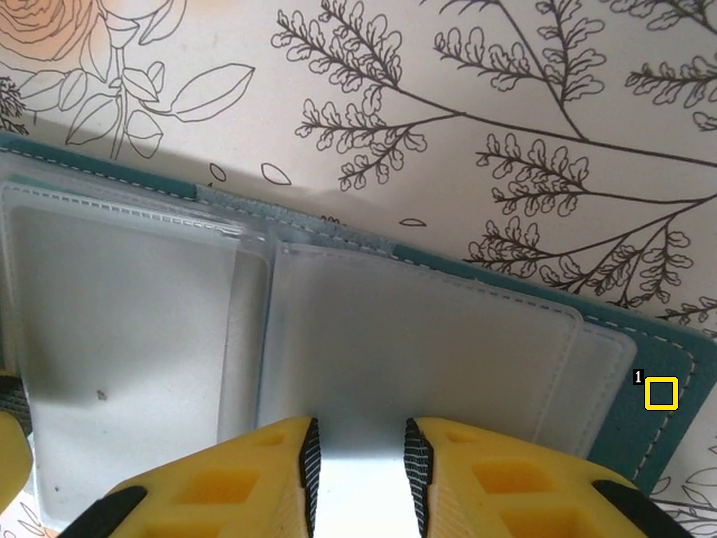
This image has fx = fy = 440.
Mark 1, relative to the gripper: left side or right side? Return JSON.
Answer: {"estimate": "right"}
